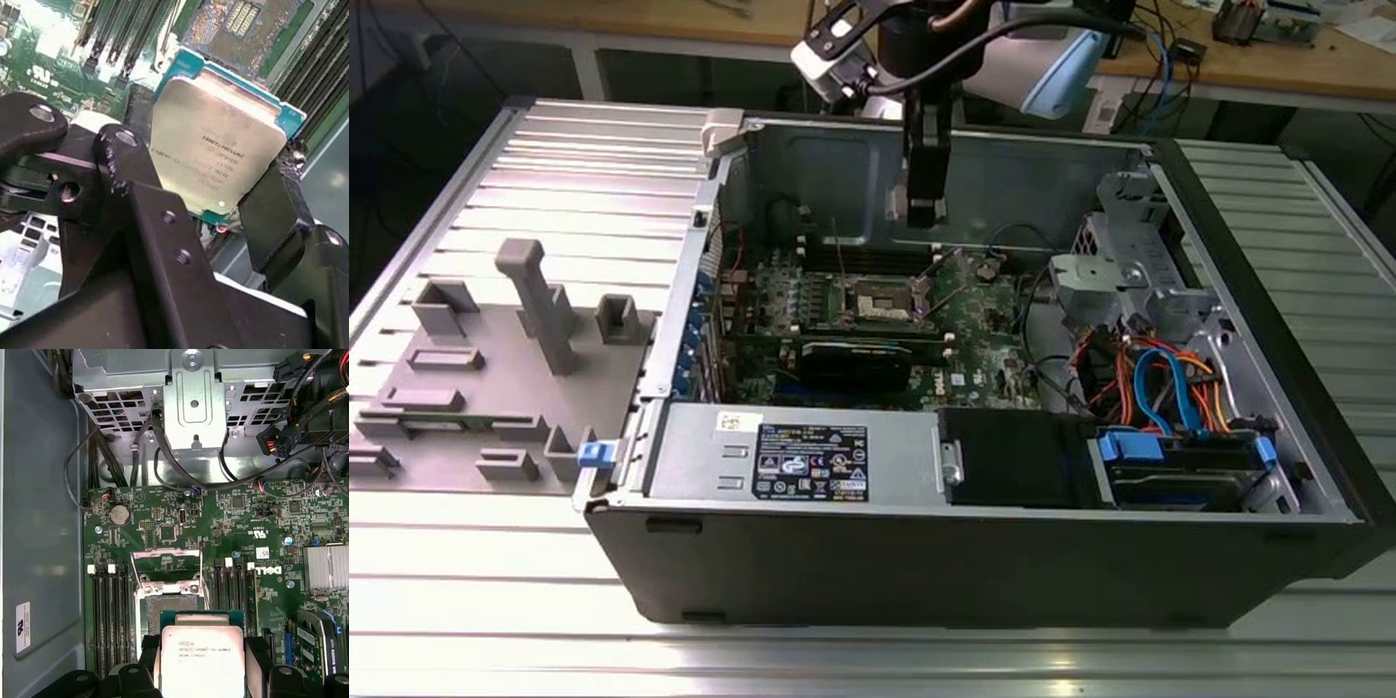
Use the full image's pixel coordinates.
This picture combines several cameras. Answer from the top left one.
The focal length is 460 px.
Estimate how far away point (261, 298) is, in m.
0.092
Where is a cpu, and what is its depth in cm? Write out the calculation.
Location: (216, 157)
Endpoints: (153, 105), (264, 172)
Size in the image = √((264 - 153)² + (172 - 105)²) = 130 px
Real size ≈ 4.3 cm
Distance from the camera = focal length × real size / size in the image = 460 × 4.3 / 130 = 15.2 cm
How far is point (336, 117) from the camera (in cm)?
30.0
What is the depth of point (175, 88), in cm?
13.5
